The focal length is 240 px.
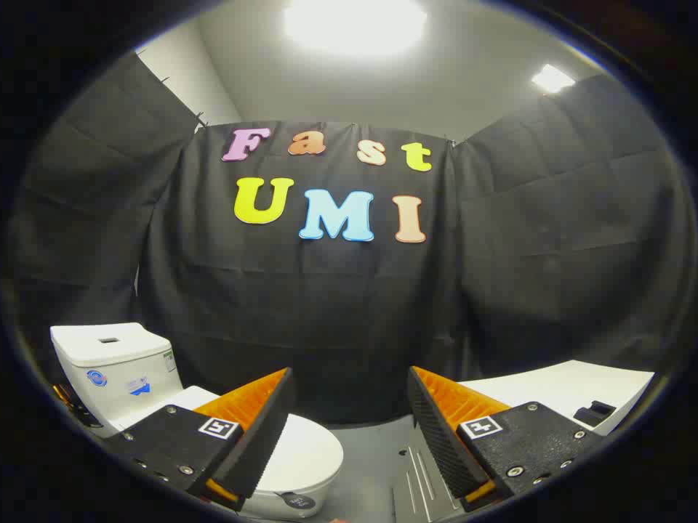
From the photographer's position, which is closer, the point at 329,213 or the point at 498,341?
the point at 498,341

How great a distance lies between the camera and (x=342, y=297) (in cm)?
107.3

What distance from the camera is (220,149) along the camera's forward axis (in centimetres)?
120.7

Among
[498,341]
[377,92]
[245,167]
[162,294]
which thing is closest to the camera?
[498,341]

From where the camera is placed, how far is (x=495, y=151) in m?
1.042

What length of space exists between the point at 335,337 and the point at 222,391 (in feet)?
2.267

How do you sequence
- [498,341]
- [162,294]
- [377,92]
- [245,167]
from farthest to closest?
[377,92]
[245,167]
[162,294]
[498,341]

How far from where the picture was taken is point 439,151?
54.56 inches

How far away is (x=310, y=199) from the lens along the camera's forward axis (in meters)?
1.186

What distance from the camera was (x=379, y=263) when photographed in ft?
3.717

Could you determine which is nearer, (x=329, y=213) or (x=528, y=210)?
(x=528, y=210)

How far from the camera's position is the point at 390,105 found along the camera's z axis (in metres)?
2.016

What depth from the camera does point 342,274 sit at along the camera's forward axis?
1.099 m

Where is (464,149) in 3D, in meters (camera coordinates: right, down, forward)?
(0.737, -0.847, 1.252)

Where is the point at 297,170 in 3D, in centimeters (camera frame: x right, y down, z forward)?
(-29.7, -59.4, 124.0)

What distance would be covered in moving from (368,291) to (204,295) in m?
0.809

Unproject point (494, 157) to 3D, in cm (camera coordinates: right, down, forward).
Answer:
(80.9, -68.8, 104.7)

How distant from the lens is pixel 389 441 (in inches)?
32.04

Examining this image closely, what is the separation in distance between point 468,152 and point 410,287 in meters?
1.038

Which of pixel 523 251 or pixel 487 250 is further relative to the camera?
pixel 487 250

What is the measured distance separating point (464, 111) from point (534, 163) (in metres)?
1.663

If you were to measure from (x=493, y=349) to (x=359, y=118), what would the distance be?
110.15 inches

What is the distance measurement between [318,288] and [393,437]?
95.0 centimetres
